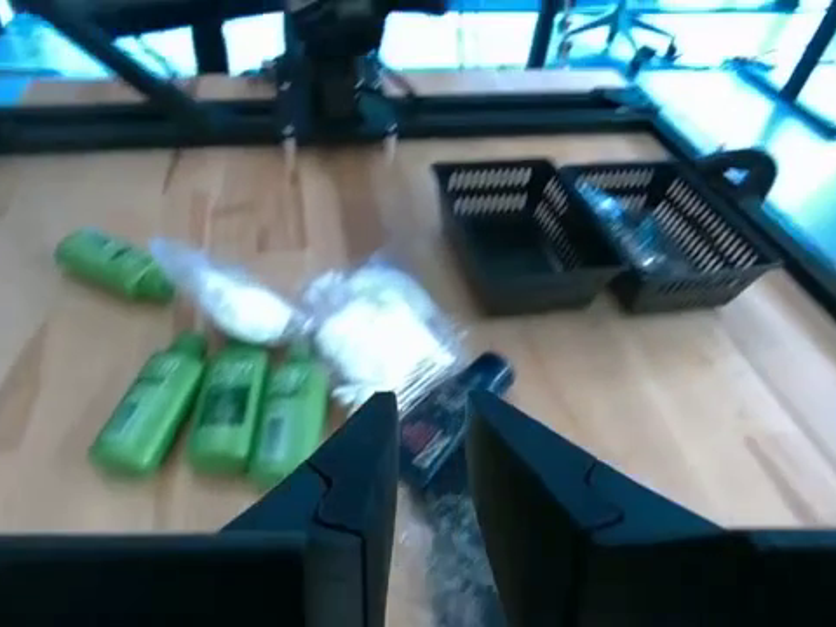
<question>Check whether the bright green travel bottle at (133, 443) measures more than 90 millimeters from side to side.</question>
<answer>no</answer>
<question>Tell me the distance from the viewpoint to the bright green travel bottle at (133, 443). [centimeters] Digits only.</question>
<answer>31.2</answer>
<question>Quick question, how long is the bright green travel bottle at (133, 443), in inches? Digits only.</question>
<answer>3.9</answer>
